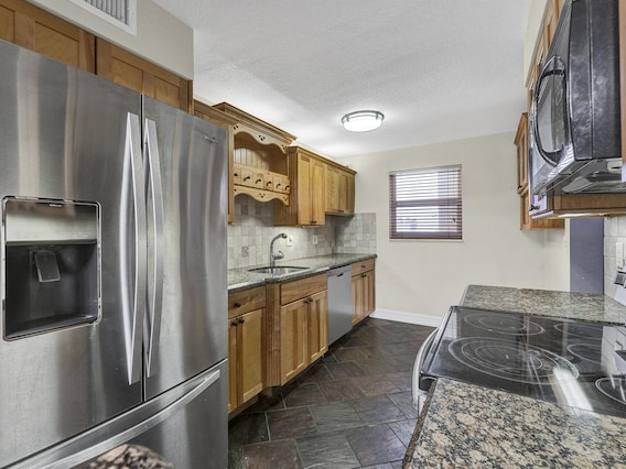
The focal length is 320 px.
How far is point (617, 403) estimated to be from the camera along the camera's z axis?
2.41 ft

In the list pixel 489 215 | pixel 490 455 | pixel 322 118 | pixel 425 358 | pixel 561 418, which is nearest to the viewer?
pixel 490 455

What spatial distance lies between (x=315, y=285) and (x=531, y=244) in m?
2.58

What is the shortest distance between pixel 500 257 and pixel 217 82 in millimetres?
3558

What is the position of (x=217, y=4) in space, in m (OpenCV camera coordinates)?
(-0.48, -1.16, 1.59)

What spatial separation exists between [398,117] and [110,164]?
2786mm

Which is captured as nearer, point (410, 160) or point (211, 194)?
point (211, 194)

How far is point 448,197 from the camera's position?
4160 mm

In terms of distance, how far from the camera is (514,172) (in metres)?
3.76

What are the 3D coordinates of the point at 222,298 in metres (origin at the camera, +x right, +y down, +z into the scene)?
(-0.45, 0.32, 1.57)

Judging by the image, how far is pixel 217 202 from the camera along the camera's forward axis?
1530mm

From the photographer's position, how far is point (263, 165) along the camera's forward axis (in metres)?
3.30

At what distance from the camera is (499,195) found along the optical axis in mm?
3840

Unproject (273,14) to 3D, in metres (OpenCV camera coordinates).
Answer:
(-0.21, -1.16, 1.68)

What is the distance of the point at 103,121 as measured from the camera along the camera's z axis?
1.03 metres

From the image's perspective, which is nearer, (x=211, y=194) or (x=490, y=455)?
(x=490, y=455)

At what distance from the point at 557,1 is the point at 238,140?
7.53 feet

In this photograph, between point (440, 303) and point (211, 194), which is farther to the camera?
point (440, 303)

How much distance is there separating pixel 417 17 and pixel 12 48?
5.81 ft

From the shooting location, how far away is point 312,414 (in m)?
2.21

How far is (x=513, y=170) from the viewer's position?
3.76 m

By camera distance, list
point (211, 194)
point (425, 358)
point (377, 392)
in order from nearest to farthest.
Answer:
point (425, 358)
point (211, 194)
point (377, 392)

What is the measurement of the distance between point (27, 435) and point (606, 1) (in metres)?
1.70
